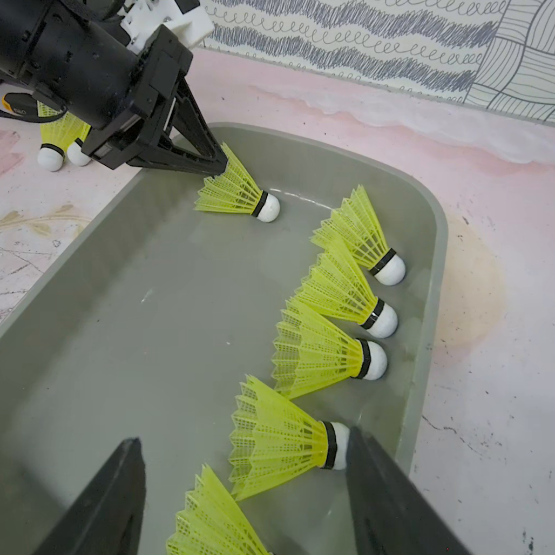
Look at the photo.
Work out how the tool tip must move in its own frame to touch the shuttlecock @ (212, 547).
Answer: You'd move 0.6 inches left, 4.6 inches down and 1.5 inches forward.
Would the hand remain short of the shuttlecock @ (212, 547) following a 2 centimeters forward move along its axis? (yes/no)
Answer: Yes.
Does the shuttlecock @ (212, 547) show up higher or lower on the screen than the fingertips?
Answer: In the photo, the shuttlecock @ (212, 547) appears lower than the fingertips.
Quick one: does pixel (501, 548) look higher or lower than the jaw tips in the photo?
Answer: Pixel (501, 548) is lower in the photo.
